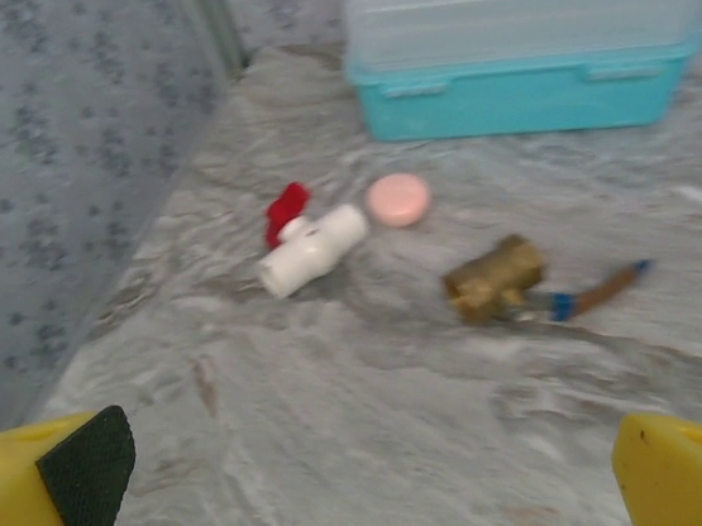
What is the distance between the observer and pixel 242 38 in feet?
2.047

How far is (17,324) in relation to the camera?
385 millimetres

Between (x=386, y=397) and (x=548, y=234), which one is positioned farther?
(x=548, y=234)

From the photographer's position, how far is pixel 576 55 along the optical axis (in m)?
0.355

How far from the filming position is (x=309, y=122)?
0.494 m

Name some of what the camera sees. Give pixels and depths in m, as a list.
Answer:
- brass fitting [493,277]: 0.300 m
- red-and-white valve [310,242]: 0.340 m
- pink disc [397,199]: 0.377 m

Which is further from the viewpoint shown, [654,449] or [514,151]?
[514,151]

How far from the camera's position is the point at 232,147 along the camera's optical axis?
1.615 feet

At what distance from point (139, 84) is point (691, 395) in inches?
20.66

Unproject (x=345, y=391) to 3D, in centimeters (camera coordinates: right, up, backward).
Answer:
(-0.3, -7.9, -30.9)

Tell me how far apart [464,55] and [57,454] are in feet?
1.208

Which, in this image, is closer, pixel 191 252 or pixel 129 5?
pixel 191 252

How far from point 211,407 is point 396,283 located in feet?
0.484

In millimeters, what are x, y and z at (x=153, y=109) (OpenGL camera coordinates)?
(-206, 161, -518)

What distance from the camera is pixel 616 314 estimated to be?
0.304 meters

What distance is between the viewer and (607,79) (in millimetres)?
366

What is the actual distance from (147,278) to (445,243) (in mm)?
239

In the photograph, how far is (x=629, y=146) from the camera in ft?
1.283
